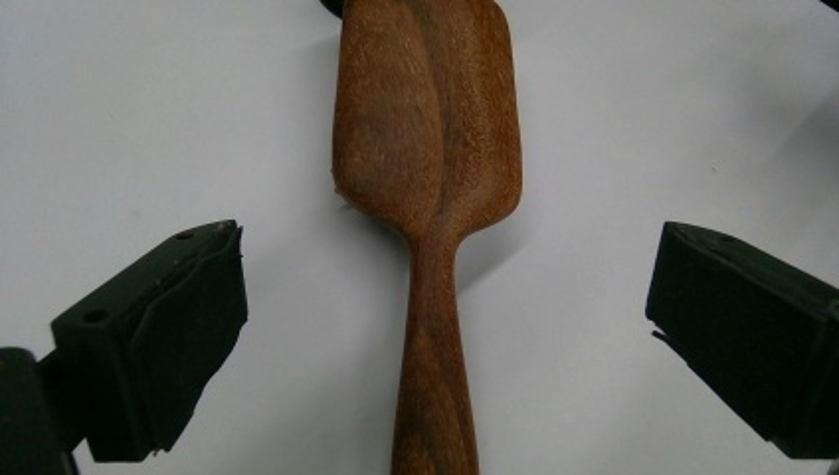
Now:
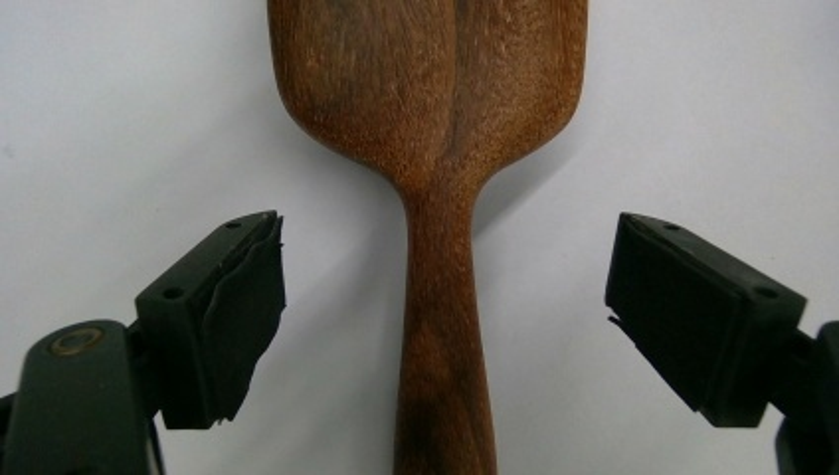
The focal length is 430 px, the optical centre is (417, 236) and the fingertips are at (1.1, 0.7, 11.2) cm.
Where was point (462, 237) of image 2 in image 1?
[447, 269]
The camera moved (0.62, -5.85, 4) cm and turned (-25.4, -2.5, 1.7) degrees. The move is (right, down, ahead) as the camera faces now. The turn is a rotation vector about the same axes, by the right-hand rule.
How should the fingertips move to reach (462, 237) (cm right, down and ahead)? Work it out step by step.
Same point in image 1: (447, 269)
Lens distortion: small
With the camera's turn undone = (447, 269) rotated by (25.4, 2.5, -1.7) degrees = (467, 69)
Parallax in y = 69 - 237 = -168 px
Pixels from centre = 69 - 236 = -167 px
Depth = (focal length × move down - pixels from centre × move ahead) / parallax = (430 × (-5.85) - (-167) × 4) / (-168) = (-2515.5 - (-668)) / (-168) = -1847.5 / (-168) = 11.0 cm
Right of the camera = (x - centre x) × depth / focal length = (462 - 417) × 11.0 / 430 = 1.2 cm
Down from the camera = (y - centre y) × depth / focal length = (237 - 236) × 11.0 / 430 = 0.0 cm
Offset = (right, down, depth) - fingertips = (1.2, 0.0, 11.0) - (1.1, 0.7, 11.2) = (0.1, -0.7, -0.2) cm
Between the fingers? yes
